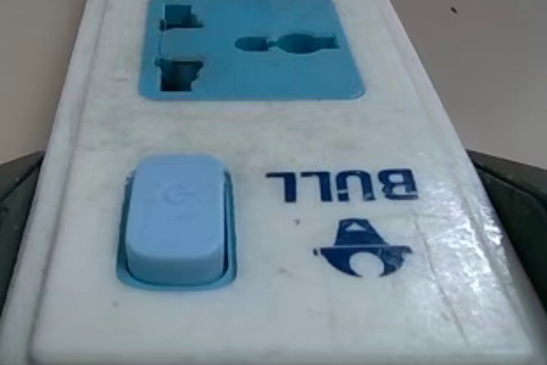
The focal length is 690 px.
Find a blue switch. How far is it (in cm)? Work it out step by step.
Pixel: (177, 209)
Endpoints: (125, 221), (228, 221)
Size in pixels = 228 - 125 = 103 px
Real size ≈ 1.1 cm
Depth = focal length · real size / size in pixels = 690 · 1.1 / 103 = 7.4 cm
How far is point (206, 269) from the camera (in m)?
0.07
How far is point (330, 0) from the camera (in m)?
0.13
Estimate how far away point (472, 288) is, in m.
0.07
